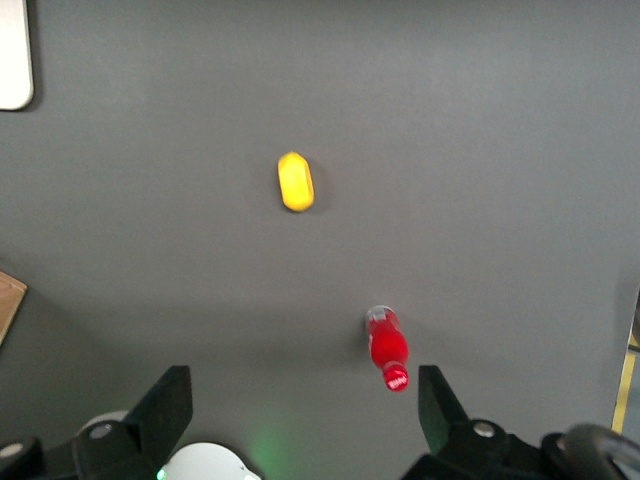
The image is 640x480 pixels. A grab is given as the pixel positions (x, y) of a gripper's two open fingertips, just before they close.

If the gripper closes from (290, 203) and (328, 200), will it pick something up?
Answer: No

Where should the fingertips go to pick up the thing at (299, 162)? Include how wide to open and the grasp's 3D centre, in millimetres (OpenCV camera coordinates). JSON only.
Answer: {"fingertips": [[276, 185], [318, 179]], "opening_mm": 63, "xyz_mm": [-41, -85, 569]}

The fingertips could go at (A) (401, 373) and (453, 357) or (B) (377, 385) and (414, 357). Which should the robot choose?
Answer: B

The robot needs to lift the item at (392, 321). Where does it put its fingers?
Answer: [[370, 363], [415, 371]]

